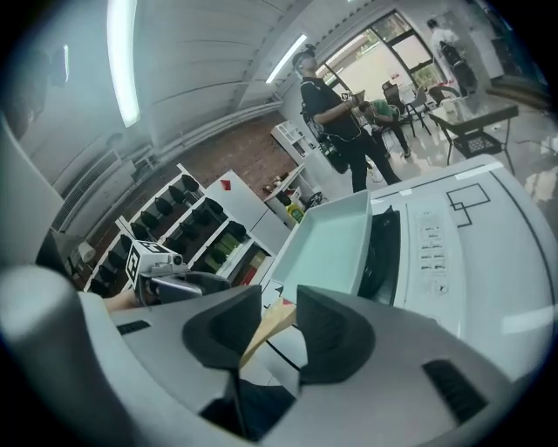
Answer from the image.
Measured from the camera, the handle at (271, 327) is 13 cm away.
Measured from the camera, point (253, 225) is 187 cm away.
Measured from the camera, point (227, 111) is 245 cm away.
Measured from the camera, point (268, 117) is 327 cm away.
